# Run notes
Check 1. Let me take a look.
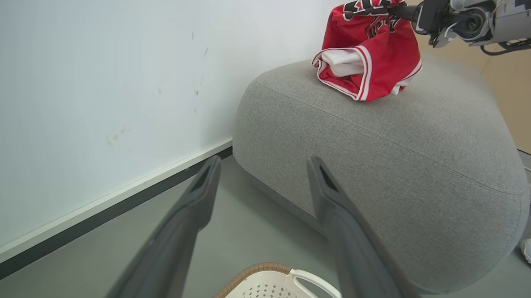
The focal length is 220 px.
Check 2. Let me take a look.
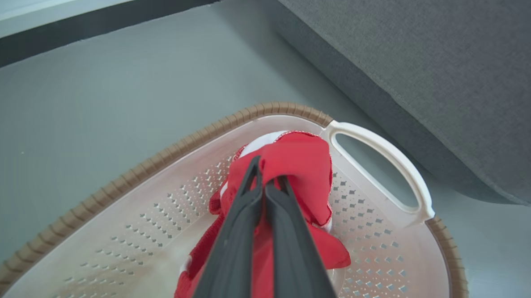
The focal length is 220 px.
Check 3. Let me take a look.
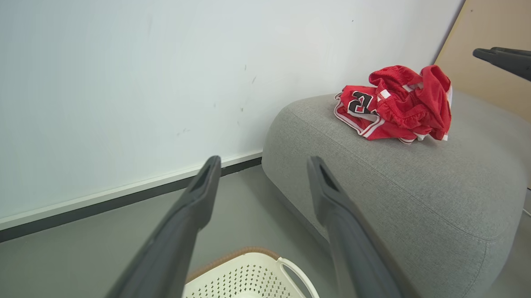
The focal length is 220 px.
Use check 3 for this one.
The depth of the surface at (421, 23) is 97.8cm.
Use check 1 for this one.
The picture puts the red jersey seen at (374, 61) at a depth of 37.0cm.
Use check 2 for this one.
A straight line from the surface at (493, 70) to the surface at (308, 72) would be 27.4cm long.
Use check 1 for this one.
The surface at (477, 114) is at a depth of 41.0cm.
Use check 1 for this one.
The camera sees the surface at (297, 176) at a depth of 43.5cm.
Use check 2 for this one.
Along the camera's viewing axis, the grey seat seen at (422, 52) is 23.7cm out.
